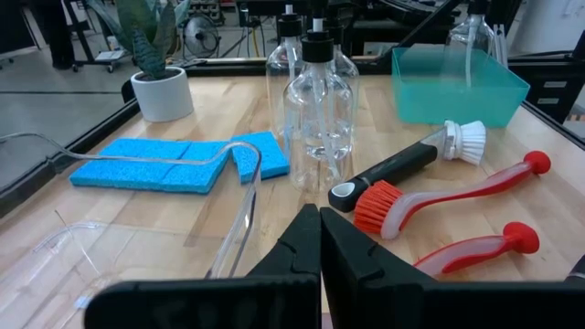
Give the along-axis distance from the fingertip plane to the brush handle at (397, 168).
=> Approximately 253 mm.
How far in the gripper's pointing direction does the blue sponge at (275, 164) lie beyond the fingertips?
=> 277 mm or so.
Based on this wrist cam shot, is the red-handled brush at (387, 206) left of where the TCP is now? Return a boolean.
=> False
distance camera the red-handled brush at (387, 206)
=> That's 315 mm.
